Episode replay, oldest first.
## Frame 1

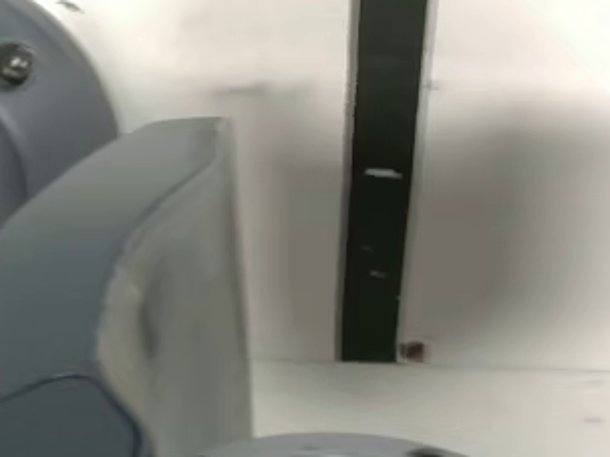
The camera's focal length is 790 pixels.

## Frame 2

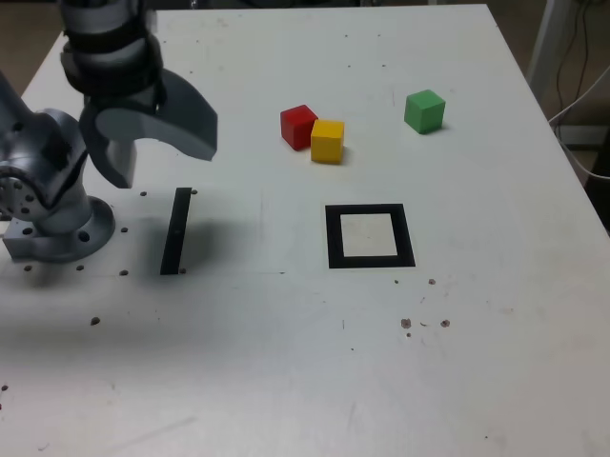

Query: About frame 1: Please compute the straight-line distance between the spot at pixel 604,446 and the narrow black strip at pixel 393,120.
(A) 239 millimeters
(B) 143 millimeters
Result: B
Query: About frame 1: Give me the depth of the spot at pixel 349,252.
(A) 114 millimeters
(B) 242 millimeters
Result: B
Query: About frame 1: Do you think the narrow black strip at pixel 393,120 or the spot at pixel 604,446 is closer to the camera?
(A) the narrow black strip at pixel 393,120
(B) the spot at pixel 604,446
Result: A
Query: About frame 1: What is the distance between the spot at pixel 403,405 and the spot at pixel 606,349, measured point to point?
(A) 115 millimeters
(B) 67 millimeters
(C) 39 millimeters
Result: B
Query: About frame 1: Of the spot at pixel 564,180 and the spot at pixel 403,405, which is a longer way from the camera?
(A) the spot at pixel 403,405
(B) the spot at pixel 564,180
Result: A
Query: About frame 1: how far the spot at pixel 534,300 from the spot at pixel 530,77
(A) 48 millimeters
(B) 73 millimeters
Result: B
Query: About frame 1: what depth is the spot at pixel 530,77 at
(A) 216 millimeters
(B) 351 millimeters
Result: A
